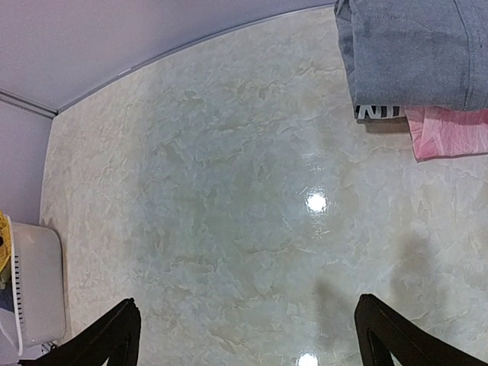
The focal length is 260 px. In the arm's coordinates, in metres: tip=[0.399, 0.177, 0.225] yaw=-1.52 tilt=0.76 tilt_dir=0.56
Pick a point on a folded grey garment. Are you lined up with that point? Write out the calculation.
Folded grey garment: pixel (412, 53)
Spot straight below the gripper: (325, 260)
Gap right in the picture ≈ 0.117 m
Gap up in the picture ≈ 0.182 m
Picture right, in the arm's axes = (cos(yaw), sin(yaw)) = (cos(-1.52), sin(-1.52)) = (0.051, -0.999)
Picture up, in the arm's axes = (-sin(yaw), cos(yaw)) = (0.999, 0.051)
Move = gap right × picture right + gap up × picture up = 0.117 × (0.051, -0.999) + 0.182 × (0.999, 0.051) = (0.188, -0.108) m
Goal = tip + move = (0.399, 0.177) + (0.188, -0.108) = (0.587, 0.069) m
Distance to move = √(0.188² + (-0.108)²) = 0.217 m
Lined up (within 0.02 m)? 0.217 ≥ 0.02, so no
